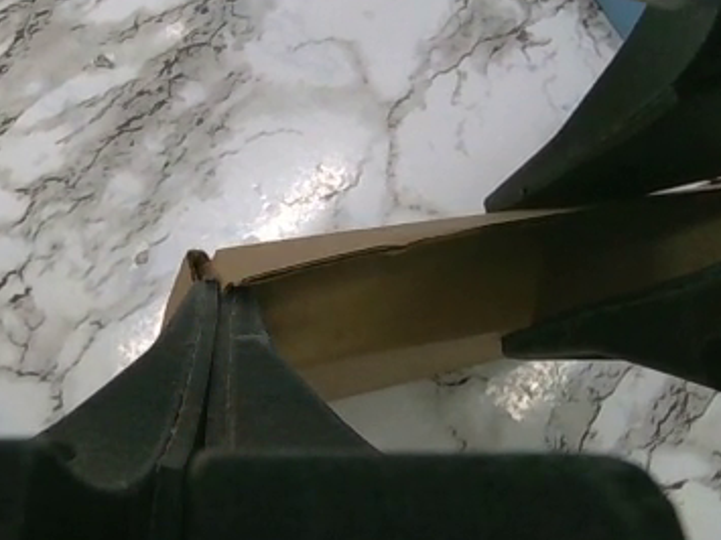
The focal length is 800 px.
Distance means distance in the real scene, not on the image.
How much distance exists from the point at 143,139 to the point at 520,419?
148 millimetres

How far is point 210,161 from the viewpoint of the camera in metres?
0.254

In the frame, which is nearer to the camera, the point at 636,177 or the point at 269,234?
the point at 636,177

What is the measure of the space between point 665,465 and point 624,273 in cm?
11.4

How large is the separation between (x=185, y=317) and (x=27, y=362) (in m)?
0.117

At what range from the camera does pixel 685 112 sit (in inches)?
5.35

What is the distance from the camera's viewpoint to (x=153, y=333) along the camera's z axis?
231 millimetres

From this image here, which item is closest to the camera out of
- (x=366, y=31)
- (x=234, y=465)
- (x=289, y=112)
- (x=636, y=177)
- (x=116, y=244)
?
(x=234, y=465)

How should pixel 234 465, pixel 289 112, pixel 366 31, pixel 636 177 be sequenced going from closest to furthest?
pixel 234 465 → pixel 636 177 → pixel 289 112 → pixel 366 31

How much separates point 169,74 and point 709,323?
192mm

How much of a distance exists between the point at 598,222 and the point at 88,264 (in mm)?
142

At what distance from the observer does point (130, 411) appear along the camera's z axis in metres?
0.086

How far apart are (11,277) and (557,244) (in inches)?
5.95

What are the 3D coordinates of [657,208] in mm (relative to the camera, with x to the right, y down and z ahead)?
(65, -14, 184)

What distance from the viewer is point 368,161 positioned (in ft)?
0.890

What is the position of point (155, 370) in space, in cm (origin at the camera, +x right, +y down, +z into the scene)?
(-2.6, 1.3, 9.9)

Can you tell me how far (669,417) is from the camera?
0.275 metres

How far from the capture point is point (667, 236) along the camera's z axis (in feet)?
0.601

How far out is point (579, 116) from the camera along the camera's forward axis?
15.8 cm

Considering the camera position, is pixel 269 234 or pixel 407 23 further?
pixel 407 23

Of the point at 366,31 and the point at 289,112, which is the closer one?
the point at 289,112

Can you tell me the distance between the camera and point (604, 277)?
179mm

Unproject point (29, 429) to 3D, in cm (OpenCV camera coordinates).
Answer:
(-9.1, 4.4, 21.2)
